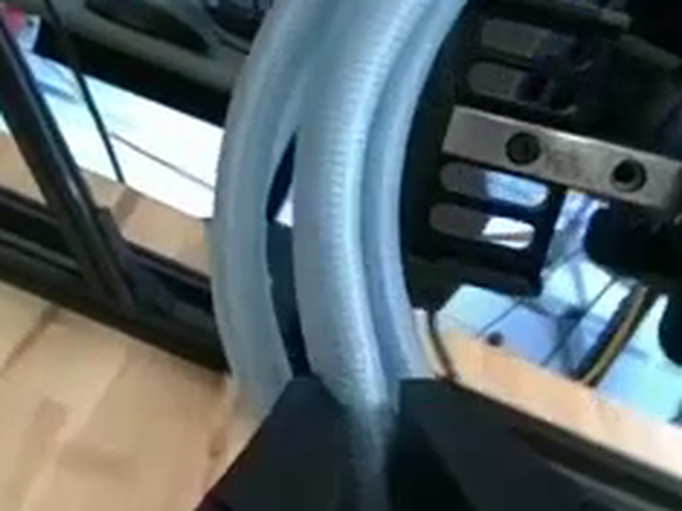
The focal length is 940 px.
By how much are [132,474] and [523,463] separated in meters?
0.42

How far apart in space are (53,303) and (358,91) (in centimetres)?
49.2

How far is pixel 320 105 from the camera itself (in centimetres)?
10.3

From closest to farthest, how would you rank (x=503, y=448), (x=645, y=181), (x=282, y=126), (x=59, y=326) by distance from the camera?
(x=503, y=448) < (x=282, y=126) < (x=645, y=181) < (x=59, y=326)

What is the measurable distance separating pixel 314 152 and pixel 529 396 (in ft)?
2.09

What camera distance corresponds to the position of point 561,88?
0.17 m

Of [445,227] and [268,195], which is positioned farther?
[445,227]

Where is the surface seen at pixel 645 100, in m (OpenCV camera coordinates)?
(0.054, -0.028, 0.171)

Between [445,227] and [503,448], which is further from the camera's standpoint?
[445,227]

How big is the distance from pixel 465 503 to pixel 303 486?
13mm

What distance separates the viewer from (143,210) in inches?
27.80

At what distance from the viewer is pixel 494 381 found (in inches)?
27.83

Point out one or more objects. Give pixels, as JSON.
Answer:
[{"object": "light-blue cable", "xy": [346, 166]}]

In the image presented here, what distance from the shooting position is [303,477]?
78 mm

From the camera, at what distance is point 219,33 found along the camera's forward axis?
900mm

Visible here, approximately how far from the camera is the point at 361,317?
103 mm

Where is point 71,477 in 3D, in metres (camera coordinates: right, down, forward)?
(-0.131, 0.108, 0.450)

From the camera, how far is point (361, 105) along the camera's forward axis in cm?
10.2
